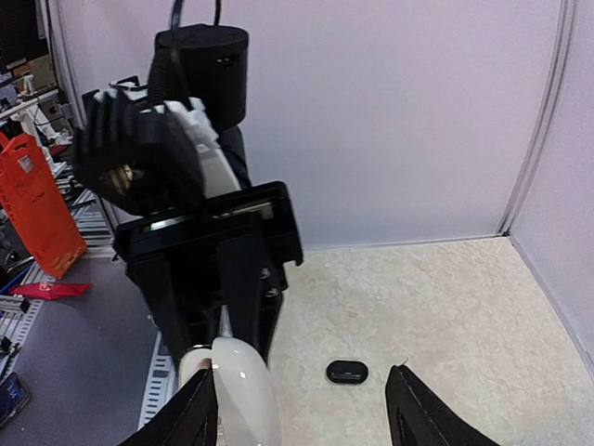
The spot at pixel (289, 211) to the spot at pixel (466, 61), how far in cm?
around 56.6 centimeters
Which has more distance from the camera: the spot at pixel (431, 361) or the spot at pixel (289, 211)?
the spot at pixel (431, 361)
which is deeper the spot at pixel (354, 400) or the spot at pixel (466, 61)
the spot at pixel (466, 61)
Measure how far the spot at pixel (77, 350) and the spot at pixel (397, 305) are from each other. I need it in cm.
around 63.6 centimeters
